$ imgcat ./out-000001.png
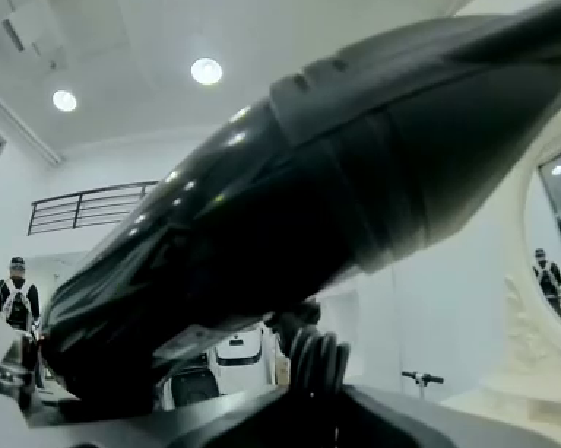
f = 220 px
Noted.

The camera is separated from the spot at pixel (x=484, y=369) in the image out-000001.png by 45.4 centimetres.
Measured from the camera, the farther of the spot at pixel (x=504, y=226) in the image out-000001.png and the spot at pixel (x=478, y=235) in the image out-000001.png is the spot at pixel (x=478, y=235) in the image out-000001.png.
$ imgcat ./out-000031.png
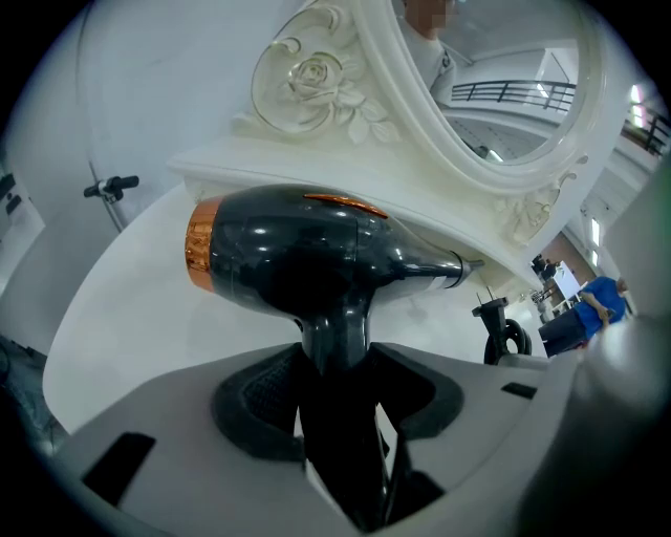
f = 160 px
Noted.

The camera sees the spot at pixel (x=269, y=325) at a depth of 13.1 centimetres.
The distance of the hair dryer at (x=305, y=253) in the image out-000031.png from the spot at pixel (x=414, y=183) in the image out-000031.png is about 24.7 centimetres.
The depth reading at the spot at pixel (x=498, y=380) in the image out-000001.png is 36.1 centimetres.
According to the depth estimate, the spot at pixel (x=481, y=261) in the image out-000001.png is 57.9 centimetres from the camera.
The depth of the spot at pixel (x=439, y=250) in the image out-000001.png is 81.7 centimetres.
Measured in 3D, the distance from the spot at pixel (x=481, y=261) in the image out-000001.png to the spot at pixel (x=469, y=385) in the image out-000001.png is 48.4 centimetres.
